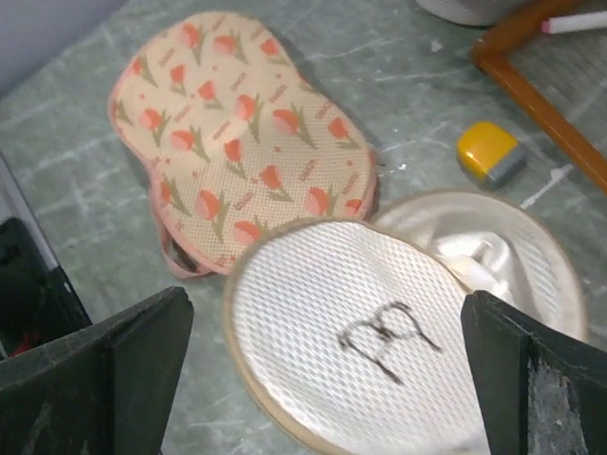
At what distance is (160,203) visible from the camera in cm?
46.6

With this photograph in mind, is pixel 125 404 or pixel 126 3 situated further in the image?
pixel 126 3

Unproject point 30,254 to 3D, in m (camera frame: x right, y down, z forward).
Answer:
(-0.279, 0.028, 0.528)

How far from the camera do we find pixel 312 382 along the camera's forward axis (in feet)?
0.746

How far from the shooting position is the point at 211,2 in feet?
1.936

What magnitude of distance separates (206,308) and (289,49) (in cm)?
28.6

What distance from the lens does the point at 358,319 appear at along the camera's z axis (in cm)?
26.0

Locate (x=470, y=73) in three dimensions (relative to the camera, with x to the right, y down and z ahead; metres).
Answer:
(0.162, -0.149, 0.468)

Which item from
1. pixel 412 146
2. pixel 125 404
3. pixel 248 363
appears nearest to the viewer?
pixel 125 404

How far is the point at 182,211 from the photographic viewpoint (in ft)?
1.508

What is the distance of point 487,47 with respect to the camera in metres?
0.434

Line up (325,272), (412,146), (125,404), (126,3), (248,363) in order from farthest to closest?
(126,3)
(412,146)
(325,272)
(248,363)
(125,404)

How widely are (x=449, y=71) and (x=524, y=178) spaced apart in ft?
0.435

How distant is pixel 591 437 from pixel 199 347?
41.4 centimetres

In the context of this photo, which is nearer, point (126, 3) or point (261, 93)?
point (261, 93)

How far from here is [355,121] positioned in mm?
485

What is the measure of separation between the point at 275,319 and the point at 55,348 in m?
0.152

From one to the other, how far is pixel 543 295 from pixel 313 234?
143 millimetres

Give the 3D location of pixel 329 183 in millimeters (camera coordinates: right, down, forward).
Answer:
(24, -39, 448)

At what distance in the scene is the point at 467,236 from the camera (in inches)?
12.54

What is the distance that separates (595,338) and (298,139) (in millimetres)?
301

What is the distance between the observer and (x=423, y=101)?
47.2 centimetres

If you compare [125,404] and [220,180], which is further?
[220,180]
